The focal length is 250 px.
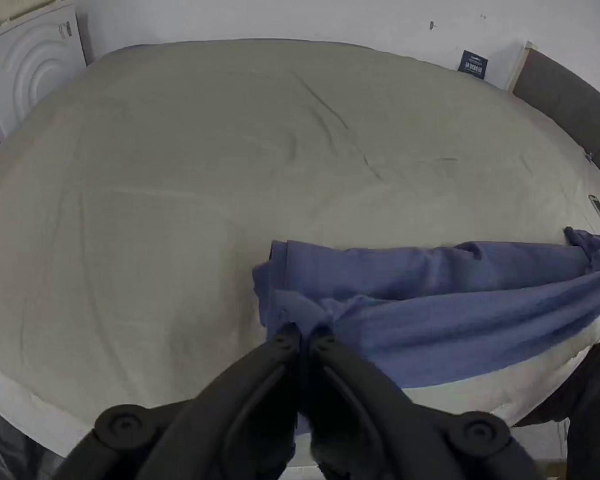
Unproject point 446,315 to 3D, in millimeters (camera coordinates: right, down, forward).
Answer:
(97, 52, 145)

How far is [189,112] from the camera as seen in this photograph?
33.4cm

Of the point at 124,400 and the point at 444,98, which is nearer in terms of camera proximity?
the point at 124,400

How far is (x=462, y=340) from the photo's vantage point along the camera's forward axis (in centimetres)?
14.5

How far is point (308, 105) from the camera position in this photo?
36.8 centimetres

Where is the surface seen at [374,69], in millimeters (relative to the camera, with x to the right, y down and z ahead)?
(211, -478, 577)

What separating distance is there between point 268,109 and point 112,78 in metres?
0.536

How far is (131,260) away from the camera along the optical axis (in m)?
0.195

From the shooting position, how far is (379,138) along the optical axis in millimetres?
331

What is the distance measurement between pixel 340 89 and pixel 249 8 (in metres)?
0.742

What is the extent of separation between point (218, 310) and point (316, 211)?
12.8cm

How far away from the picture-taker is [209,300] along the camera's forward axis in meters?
0.186

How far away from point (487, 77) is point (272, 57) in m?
1.205

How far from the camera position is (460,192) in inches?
11.12

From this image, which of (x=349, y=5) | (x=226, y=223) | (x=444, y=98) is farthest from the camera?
(x=349, y=5)

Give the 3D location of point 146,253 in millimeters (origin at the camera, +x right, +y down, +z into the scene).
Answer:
(-139, 14, 201)

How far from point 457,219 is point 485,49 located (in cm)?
131.0

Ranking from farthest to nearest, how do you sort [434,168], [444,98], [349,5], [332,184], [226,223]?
1. [349,5]
2. [444,98]
3. [434,168]
4. [332,184]
5. [226,223]

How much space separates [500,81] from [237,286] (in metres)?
1.643

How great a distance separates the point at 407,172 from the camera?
0.957 feet

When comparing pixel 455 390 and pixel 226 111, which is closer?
pixel 455 390

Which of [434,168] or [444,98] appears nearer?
[434,168]

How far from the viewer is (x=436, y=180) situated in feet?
0.952
